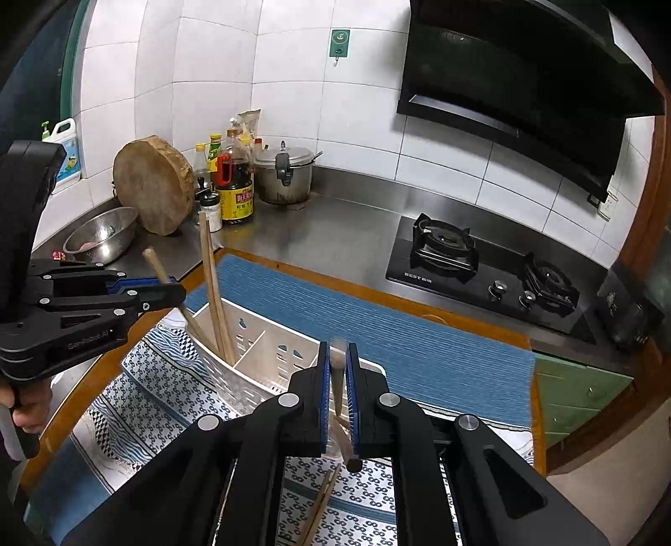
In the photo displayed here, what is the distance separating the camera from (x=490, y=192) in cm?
79.9

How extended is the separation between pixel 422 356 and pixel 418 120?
0.800 m

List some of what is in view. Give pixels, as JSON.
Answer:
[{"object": "wooden chopstick", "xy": [337, 378]}]

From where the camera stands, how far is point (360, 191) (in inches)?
37.83

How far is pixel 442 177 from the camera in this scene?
0.840 meters

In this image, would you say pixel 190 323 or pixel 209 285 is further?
pixel 209 285

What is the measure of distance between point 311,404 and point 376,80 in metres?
1.002

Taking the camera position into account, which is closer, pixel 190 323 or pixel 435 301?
pixel 190 323

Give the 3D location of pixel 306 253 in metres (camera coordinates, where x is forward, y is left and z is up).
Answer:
(0.658, 0.073, 0.082)

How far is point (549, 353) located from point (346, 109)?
1041 mm

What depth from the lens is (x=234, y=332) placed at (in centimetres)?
28.2

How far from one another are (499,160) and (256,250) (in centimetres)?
88.4

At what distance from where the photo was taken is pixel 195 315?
0.785 ft

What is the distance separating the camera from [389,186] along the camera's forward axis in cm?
91.2

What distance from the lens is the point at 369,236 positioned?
0.774 metres

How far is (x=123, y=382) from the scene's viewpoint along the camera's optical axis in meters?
0.287

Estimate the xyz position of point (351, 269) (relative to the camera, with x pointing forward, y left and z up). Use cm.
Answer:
(62.4, -4.1, 3.8)

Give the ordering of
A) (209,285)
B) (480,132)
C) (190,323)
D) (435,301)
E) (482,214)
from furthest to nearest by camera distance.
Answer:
(482,214) → (480,132) → (435,301) → (209,285) → (190,323)
